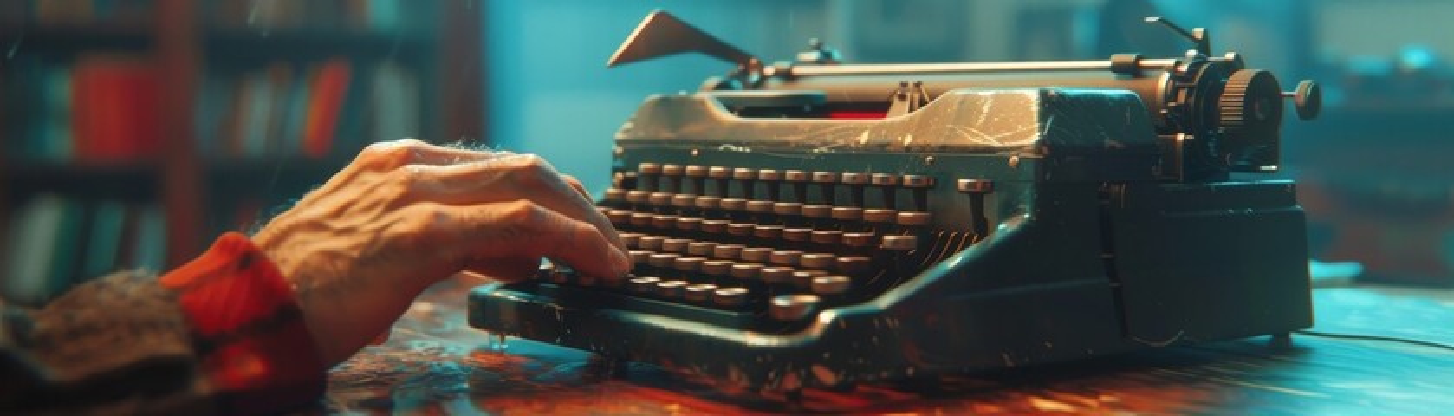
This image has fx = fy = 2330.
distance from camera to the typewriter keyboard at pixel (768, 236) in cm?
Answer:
102.2 centimeters
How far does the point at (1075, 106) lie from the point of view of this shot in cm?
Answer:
100.6 centimeters
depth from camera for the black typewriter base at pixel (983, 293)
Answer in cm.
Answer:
95.9 centimeters
